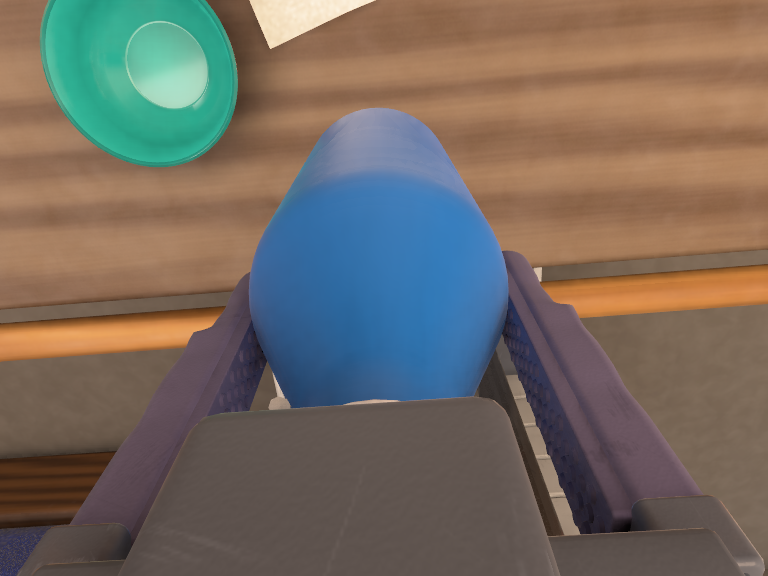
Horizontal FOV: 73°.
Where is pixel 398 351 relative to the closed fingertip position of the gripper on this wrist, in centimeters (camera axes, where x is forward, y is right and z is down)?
(-7.7, 0.3, 1.3)

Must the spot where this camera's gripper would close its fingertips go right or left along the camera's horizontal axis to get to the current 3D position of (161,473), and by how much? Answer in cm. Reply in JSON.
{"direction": "left", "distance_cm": 3.8}

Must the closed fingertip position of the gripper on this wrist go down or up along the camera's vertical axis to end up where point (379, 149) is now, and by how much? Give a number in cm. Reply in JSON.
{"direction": "up", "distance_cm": 3.9}

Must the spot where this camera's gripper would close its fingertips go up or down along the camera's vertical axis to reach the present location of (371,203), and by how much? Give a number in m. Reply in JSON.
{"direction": "up", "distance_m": 0.018}

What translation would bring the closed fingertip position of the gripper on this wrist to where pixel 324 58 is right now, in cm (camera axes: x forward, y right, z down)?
(20.9, -4.3, -16.7)

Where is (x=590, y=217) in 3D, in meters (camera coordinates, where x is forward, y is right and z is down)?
(0.432, 0.173, -0.059)

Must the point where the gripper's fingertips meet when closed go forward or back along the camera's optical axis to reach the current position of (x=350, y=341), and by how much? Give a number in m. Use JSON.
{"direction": "back", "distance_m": 0.075}

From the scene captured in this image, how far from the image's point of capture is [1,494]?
1.331 m

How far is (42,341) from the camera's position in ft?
1.521

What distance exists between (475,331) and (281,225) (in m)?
0.053

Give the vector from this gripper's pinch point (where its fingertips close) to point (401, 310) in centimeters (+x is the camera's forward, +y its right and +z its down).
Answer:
(-7.1, 0.3, 0.6)

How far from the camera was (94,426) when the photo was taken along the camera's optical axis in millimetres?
1421

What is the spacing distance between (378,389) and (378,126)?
0.433 feet

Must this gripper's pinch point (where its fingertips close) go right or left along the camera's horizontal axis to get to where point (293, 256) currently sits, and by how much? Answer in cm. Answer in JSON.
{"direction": "left", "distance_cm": 2.0}

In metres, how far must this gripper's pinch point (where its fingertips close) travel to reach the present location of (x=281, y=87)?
0.275

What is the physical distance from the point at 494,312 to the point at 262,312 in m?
0.055

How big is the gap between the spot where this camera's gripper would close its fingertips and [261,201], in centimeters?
28.4

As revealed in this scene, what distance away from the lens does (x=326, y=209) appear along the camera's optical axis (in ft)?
0.392

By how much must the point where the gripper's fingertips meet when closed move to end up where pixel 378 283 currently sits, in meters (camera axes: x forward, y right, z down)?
(-0.067, -0.001, 0.000)

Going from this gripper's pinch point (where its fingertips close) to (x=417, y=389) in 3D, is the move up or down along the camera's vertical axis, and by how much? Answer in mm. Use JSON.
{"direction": "down", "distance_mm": 18}
